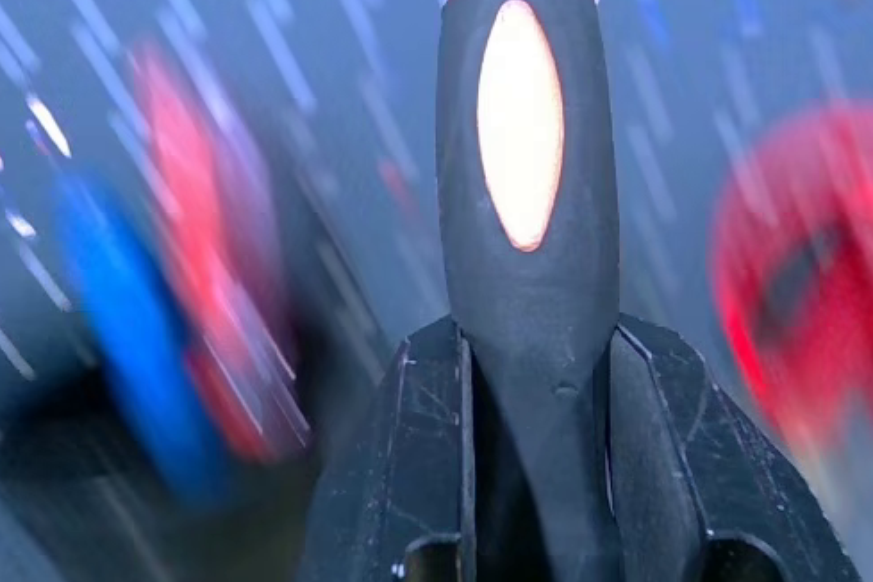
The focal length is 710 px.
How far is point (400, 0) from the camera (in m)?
0.192
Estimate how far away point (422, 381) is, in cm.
7.8
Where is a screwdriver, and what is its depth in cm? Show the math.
Position in the image: (522, 175)
Endpoints: (458, 326), (617, 315)
Span in pixels = √((617 − 458)² + (326 − 315)²) = 159 px
Real span ≈ 2.0 cm
Depth = focal length × real span ÷ span in pixels = 710 × 2.0 ÷ 159 = 8.9 cm
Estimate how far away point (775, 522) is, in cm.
6.2
